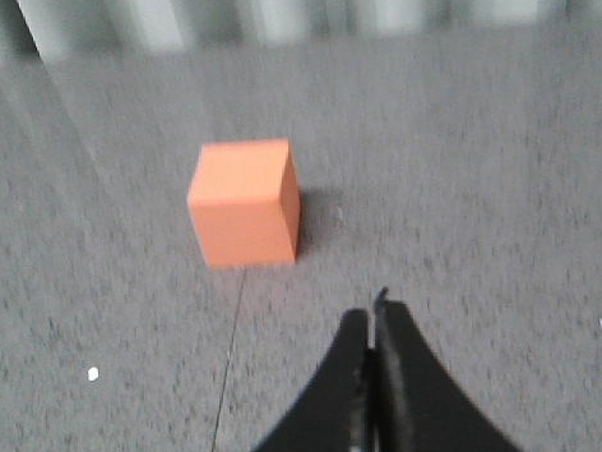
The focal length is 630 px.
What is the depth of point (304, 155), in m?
0.520
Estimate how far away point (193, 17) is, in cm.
68.8
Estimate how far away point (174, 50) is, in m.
0.689
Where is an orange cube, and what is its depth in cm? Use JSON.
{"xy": [242, 198], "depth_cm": 39.1}
